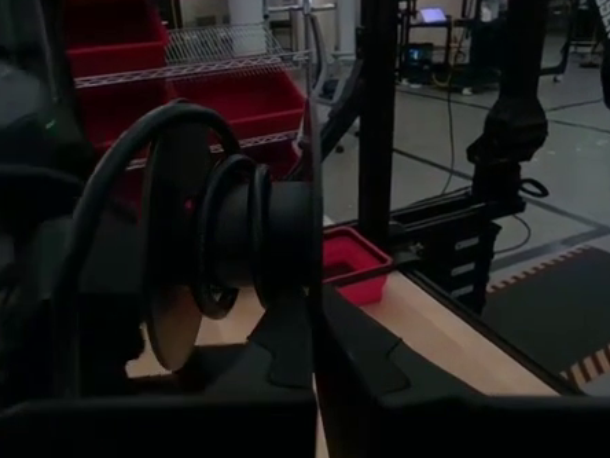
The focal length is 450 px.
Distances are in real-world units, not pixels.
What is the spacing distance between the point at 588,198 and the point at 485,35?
2811mm

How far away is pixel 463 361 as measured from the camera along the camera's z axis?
44.2 cm

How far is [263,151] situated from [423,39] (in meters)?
3.824

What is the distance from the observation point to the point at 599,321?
1663mm

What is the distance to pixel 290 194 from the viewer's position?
0.401ft

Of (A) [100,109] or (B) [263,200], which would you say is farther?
(A) [100,109]

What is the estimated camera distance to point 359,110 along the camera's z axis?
21.49 inches

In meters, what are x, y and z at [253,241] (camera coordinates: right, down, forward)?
(-0.013, 0.003, 0.114)

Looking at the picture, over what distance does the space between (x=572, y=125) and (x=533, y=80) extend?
406.9 centimetres

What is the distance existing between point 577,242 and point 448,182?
971 millimetres

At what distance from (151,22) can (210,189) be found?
180.6cm

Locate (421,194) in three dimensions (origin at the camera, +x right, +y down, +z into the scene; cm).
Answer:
(73.1, -21.8, 288.1)

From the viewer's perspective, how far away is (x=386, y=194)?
61.0cm

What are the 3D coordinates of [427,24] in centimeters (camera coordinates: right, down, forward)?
(134.0, -224.5, 495.1)

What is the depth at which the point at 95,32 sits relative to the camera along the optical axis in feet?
5.127

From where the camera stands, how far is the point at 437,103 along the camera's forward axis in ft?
16.417

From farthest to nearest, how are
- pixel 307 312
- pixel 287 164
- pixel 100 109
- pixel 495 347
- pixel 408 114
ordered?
1. pixel 408 114
2. pixel 287 164
3. pixel 100 109
4. pixel 495 347
5. pixel 307 312

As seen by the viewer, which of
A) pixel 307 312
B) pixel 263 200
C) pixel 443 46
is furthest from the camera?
pixel 443 46

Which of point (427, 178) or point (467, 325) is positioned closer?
point (467, 325)

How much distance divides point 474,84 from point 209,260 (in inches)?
211.38

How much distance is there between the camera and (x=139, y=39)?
164.9 cm

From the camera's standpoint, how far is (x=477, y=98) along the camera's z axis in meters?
4.596
